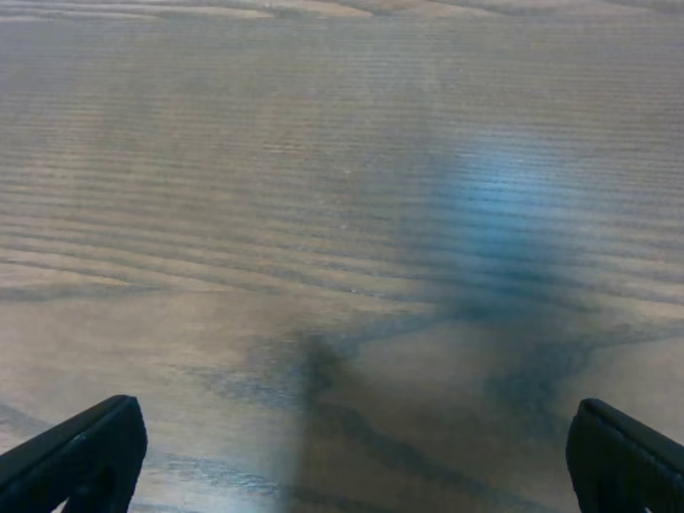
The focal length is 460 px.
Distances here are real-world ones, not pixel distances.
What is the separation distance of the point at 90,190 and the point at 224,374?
0.13 meters

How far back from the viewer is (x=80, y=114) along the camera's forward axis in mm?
268

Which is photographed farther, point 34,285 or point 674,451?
point 34,285

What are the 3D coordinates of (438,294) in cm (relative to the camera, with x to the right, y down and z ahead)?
(4.1, 1.6, 19.7)

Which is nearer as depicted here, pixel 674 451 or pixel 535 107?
pixel 674 451

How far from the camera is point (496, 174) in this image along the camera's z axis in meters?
0.22

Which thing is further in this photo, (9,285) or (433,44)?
(433,44)

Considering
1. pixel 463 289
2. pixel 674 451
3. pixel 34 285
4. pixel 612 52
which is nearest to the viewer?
pixel 674 451

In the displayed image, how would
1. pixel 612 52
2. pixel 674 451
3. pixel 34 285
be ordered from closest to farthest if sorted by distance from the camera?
pixel 674 451 → pixel 34 285 → pixel 612 52

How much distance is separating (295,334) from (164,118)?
14.9cm

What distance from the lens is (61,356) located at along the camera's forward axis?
0.667 feet

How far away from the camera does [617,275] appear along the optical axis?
191 millimetres

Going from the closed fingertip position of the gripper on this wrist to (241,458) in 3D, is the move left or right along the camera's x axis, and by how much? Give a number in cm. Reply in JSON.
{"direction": "left", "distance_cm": 3.9}

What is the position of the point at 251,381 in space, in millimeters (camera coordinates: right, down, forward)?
(-37, 51, 190)

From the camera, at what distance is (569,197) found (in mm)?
210

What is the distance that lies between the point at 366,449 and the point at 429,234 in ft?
0.31

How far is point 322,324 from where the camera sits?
19.7cm

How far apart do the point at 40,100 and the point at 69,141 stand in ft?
0.14

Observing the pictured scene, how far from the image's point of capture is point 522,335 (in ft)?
0.61

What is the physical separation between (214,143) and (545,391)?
19.7 centimetres

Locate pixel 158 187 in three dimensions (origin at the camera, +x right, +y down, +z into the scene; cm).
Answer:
(-9.4, -3.5, 23.8)

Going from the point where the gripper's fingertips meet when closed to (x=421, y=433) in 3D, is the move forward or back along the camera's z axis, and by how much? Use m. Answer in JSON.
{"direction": "forward", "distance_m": 0.078}

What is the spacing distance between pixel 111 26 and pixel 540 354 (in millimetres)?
319

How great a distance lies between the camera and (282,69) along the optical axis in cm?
26.6

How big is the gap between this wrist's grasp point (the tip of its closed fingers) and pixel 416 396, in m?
0.09

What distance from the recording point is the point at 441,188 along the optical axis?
219 millimetres

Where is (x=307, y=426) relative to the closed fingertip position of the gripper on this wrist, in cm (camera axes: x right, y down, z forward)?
(-1.4, 3.2, 8.4)
